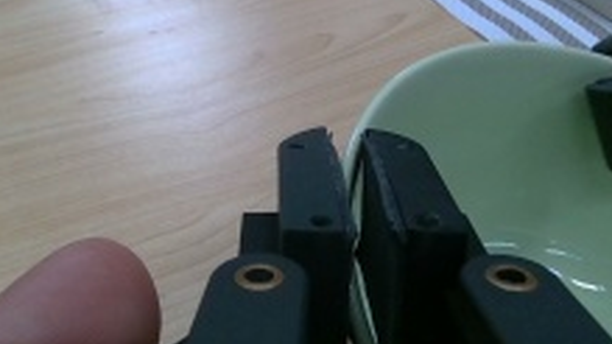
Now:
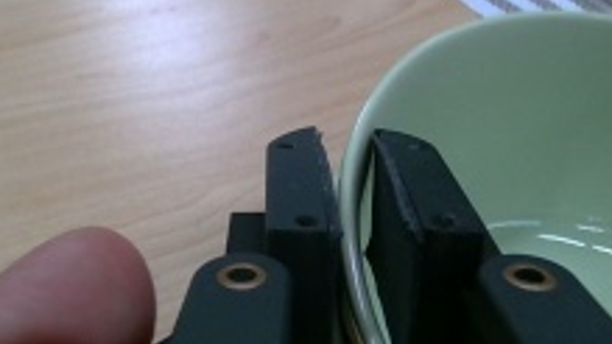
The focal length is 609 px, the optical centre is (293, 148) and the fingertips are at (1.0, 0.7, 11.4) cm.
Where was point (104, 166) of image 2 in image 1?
[109, 189]
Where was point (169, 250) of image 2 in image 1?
[173, 269]
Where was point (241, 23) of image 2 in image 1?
[237, 43]
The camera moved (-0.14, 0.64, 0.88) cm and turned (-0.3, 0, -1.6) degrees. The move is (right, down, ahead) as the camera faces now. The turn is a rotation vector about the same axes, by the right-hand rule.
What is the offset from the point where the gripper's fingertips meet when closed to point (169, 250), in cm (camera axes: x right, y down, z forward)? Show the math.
In image 1: (173, 269)
Lens distortion: small, but the shift is too small to rely on once the turn is undone
Depth ≈ 22.2 cm
Right of the camera = (x - centre x) · depth / focal length = (169 - 293) · 22.2 / 609 = -4.5 cm
Down from the camera = (y - centre y) · depth / focal length = (250 - 148) · 22.2 / 609 = 3.7 cm
Offset = (right, down, depth) - fingertips = (-4.5, 3.7, 22.2) - (1.0, 0.7, 11.4) = (-5.5, 3.0, 10.8) cm
Would the fingertips close on that exact spot? no
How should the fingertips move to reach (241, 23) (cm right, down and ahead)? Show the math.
In image 1: (237, 43)
Lens distortion: small
Without the rotation = (237, 43) rotated by (0.3, 0, 1.6) degrees = (240, 38)
Parallax in y = 38 - 23 = 15 px
Pixels from centre = 38 - 148 = -110 px
Depth = (focal length · move down - pixels from centre · move ahead) / parallax = (609 · 0.64 - (-110) · 0.88) / 15 = (389.76 - (-96.8)) / 15 = 486.56 / 15 = 32.4 cm
Right of the camera = (x - centre x) · depth / focal length = (241 - 293) · 32.4 / 609 = -2.8 cm
Down from the camera = (y - centre y) · depth / focal length = (23 - 148) · 32.4 / 609 = -6.7 cm
Offset = (right, down, depth) - fingertips = (-2.8, -6.7, 32.4) - (1.0, 0.7, 11.4) = (-3.8, -7.4, 21.0) cm
Would the fingertips close on that exact spot? no
